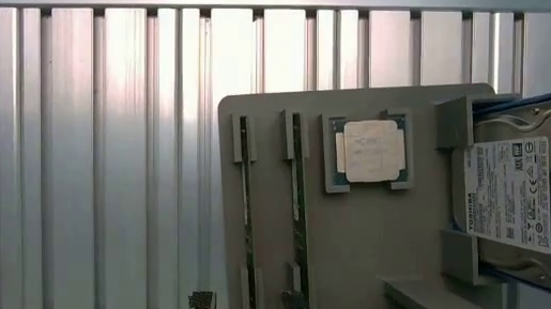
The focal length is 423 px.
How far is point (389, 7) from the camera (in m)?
0.32
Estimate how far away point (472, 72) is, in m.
0.32
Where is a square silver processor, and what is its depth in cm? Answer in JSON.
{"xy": [373, 149], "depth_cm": 29.8}
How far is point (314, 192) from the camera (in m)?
0.31
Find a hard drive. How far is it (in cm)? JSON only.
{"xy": [512, 196], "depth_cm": 24.2}
